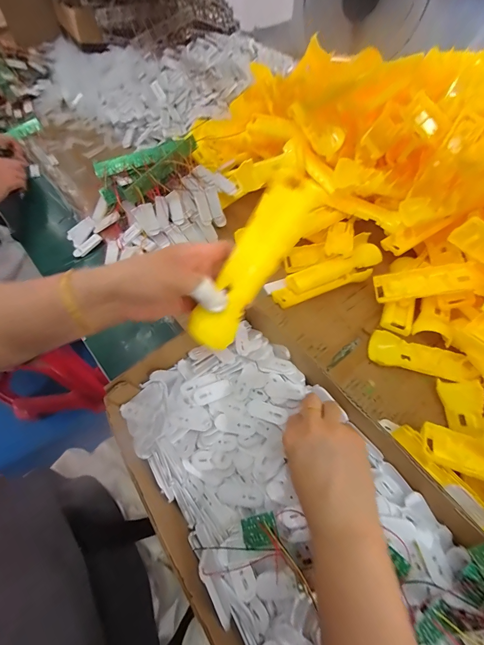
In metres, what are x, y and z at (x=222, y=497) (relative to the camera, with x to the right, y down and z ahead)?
(-0.021, 0.190, 0.314)

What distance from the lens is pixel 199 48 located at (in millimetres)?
738

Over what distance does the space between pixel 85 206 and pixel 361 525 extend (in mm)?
666

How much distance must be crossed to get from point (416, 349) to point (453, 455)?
0.149m

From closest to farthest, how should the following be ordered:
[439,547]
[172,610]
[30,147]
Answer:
[439,547], [172,610], [30,147]

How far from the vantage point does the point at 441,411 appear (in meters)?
0.382

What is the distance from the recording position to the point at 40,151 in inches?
26.75

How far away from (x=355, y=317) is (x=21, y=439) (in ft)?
3.805

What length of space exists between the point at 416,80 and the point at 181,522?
2.578 ft

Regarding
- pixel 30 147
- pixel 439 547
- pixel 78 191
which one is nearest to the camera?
pixel 439 547

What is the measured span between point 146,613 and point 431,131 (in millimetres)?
771

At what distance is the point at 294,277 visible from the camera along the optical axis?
1.501 feet

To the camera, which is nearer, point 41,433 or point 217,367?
point 217,367

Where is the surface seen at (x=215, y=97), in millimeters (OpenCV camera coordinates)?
(-63, -535, 687)

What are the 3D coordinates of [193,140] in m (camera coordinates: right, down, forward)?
(-0.090, -0.340, 0.539)

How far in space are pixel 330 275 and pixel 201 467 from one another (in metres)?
0.334

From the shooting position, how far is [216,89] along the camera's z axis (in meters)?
0.688

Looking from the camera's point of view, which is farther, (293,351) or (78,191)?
(78,191)

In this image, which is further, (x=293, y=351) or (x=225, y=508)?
(x=293, y=351)

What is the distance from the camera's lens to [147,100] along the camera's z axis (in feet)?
2.278

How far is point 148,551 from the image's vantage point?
38.5 cm

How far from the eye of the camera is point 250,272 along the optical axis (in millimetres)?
258

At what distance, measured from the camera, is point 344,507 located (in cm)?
21.7
